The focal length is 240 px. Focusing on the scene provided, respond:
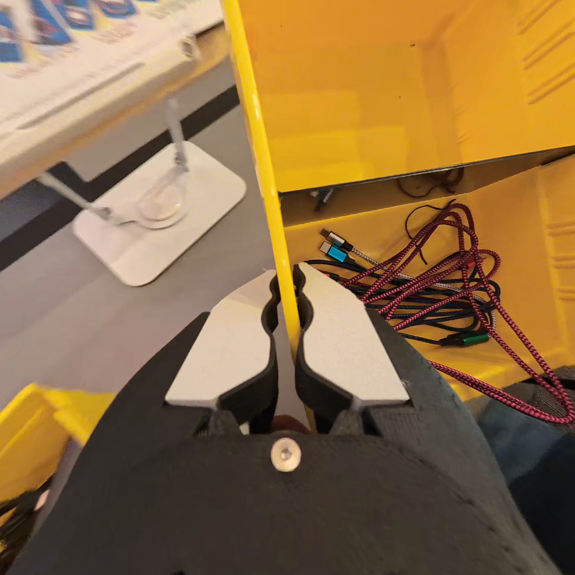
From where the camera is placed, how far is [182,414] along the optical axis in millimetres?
60

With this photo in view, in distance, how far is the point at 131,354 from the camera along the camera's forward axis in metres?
0.301

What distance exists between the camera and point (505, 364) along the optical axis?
0.186 meters

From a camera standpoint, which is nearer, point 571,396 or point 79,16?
point 79,16

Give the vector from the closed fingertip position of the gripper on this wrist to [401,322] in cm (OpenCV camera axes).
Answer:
(9.5, 3.9, 5.9)

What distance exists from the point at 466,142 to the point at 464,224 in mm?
68

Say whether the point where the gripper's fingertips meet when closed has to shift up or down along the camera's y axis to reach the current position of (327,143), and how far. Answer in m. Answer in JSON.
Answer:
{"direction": "up", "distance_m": 0.104}

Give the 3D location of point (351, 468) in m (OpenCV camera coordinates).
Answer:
(0.012, 0.035, 0.047)

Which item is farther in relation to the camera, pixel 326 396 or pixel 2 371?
pixel 2 371

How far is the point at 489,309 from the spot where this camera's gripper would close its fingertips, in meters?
0.179

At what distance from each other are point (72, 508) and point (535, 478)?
0.405 metres

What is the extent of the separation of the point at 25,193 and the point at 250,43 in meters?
0.446

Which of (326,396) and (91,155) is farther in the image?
(91,155)

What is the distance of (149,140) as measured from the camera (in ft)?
1.360

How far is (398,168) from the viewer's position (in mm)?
203

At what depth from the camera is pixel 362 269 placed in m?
0.199

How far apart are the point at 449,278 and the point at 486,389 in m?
0.097

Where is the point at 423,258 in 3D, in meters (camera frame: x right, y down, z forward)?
(0.119, -0.026, 0.211)

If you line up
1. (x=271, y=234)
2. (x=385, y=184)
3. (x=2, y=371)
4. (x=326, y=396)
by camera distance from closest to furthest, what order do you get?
1. (x=326, y=396)
2. (x=271, y=234)
3. (x=385, y=184)
4. (x=2, y=371)

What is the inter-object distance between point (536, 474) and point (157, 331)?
460 millimetres

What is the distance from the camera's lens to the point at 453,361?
19.2cm

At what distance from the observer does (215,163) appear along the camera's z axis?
39.0 centimetres

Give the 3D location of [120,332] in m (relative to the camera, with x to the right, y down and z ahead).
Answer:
(-0.215, 0.058, 0.310)

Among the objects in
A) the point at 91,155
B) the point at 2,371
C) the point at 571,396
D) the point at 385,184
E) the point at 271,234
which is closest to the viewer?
the point at 271,234

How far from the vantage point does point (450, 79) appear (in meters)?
0.204

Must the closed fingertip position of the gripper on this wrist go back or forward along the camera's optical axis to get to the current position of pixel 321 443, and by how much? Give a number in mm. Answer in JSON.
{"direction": "back", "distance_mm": 92}

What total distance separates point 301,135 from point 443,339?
208 millimetres
